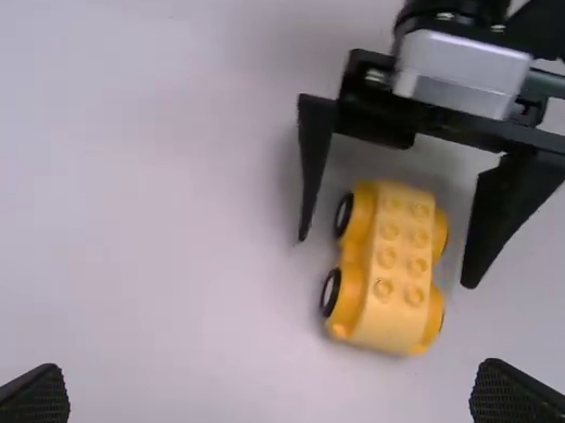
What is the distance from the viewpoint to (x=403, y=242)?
22.2 cm

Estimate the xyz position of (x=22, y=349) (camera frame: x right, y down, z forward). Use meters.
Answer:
(-0.131, 0.070, 0.205)

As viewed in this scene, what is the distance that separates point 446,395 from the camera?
23.0 cm

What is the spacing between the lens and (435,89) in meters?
0.177

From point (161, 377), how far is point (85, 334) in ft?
0.150

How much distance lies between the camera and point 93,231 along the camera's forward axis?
0.776 feet

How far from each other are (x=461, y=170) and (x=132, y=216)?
22.0 centimetres

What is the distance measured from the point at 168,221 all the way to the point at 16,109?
124 mm

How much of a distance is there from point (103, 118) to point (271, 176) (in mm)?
113

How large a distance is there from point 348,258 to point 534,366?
0.424ft

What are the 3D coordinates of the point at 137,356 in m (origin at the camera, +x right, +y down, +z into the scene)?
(-0.075, 0.075, 0.212)

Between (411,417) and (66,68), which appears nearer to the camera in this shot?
(411,417)

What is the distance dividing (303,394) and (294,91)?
0.654ft

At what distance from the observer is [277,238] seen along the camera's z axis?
253 millimetres

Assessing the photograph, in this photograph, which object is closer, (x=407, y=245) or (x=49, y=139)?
(x=407, y=245)

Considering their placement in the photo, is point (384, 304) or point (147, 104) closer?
point (384, 304)

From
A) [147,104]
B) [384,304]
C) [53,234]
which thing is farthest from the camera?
[147,104]

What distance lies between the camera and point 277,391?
0.217 m

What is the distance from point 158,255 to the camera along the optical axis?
0.777ft

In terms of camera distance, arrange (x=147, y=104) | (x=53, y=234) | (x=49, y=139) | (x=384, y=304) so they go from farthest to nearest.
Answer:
(x=147, y=104)
(x=49, y=139)
(x=53, y=234)
(x=384, y=304)

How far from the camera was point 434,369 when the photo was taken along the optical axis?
235 millimetres

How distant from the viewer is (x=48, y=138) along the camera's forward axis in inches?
10.11

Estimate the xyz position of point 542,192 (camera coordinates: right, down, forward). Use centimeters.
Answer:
(12.8, -0.9, 21.2)
